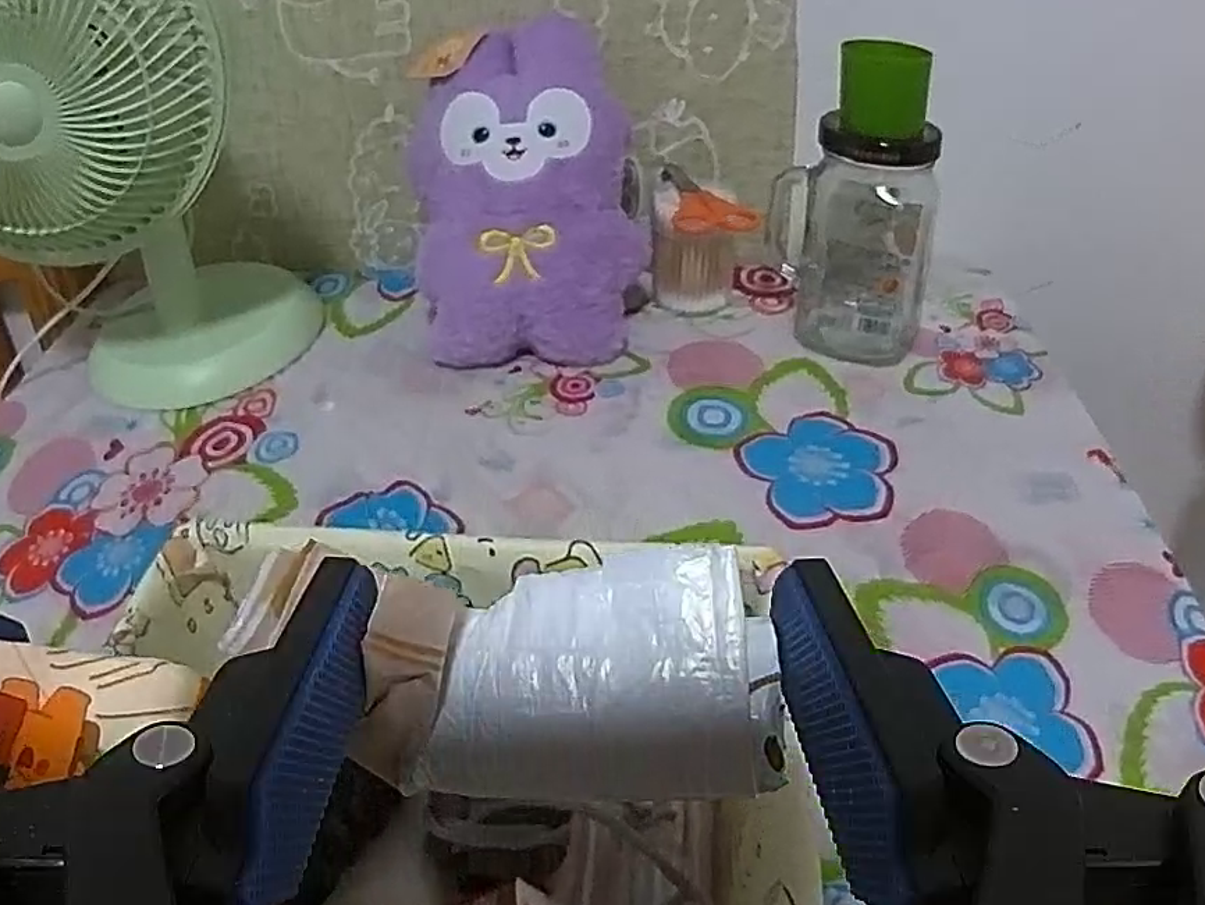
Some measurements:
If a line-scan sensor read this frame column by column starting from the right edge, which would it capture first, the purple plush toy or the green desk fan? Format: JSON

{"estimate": "the purple plush toy"}

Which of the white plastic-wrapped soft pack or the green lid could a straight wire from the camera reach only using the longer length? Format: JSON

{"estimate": "the green lid"}

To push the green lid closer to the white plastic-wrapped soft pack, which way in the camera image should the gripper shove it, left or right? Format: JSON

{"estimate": "left"}

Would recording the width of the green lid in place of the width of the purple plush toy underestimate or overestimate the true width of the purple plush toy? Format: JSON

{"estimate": "underestimate"}

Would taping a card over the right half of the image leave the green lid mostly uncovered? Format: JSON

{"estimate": "no"}

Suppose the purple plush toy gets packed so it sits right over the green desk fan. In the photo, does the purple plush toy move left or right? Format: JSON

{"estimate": "left"}

